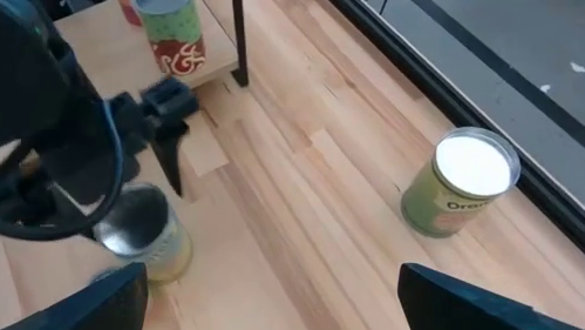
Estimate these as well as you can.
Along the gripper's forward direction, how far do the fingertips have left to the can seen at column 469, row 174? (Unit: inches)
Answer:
8.4in along the approach axis.
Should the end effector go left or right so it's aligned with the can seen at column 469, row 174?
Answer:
The answer is right.
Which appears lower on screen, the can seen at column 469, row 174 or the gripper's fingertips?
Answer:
In the image, the gripper's fingertips appear lower than the can seen at column 469, row 174.
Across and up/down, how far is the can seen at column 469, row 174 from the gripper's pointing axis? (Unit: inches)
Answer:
Move the gripper 7.1in to the right and 1.0in down.
